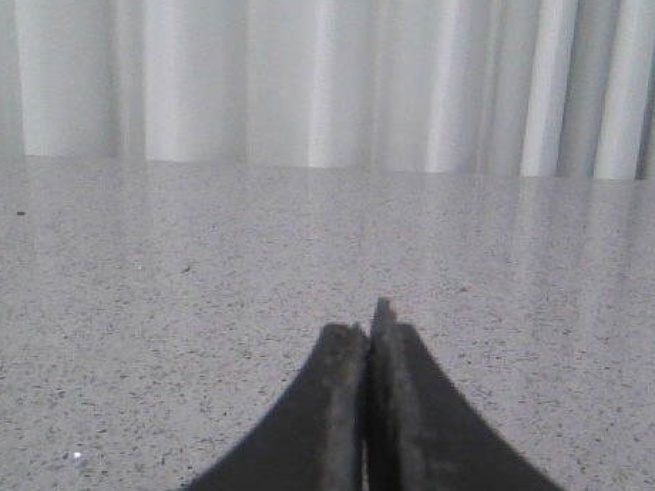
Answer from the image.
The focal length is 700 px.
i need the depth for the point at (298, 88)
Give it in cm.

Roughly 74.4 centimetres

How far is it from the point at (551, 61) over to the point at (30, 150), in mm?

Roughly 562 millimetres

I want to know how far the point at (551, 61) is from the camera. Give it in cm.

Roughly 72.8 centimetres

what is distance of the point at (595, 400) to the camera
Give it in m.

Roughly 0.328 metres

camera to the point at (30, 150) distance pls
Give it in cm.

Roughly 76.2 centimetres

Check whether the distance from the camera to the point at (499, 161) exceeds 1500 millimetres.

Nope

